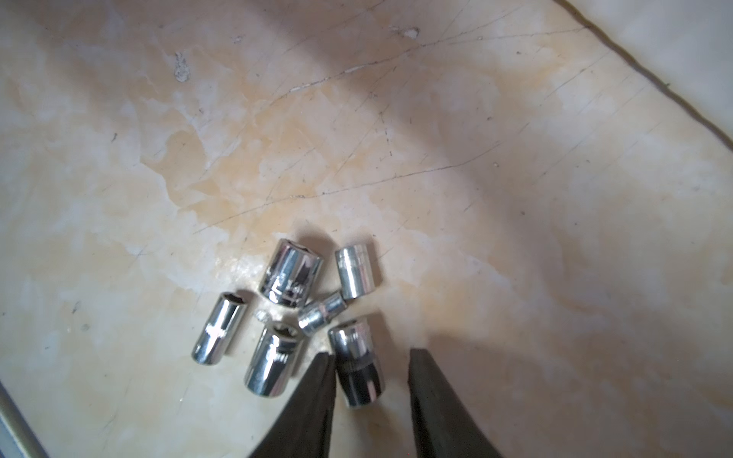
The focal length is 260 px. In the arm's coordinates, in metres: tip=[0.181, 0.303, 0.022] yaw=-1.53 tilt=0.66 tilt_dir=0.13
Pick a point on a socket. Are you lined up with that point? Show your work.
Socket: pixel (356, 369)
Where the gripper would land if it went straight down: (370, 368)
Gap right in the picture ≈ -0.005 m
Gap up in the picture ≈ -0.001 m
Picture right, in the arm's axes = (cos(yaw), sin(yaw)) = (cos(-1.53), sin(-1.53)) = (0.041, -0.999)
Picture up, in the arm's axes = (-sin(yaw), cos(yaw)) = (0.999, 0.041)
Move = gap right × picture right + gap up × picture up = -0.005 × (0.041, -0.999) + (-0.001) × (0.999, 0.041) = (-0.001, 0.005) m
New position = tip + move = (0.181, 0.303) + (-0.001, 0.005) = (0.180, 0.308) m
Length of the move = √((-0.001)² + 0.005²) = 0.005 m
Lined up (within 0.02 m)? 0.005 < 0.02, so yes
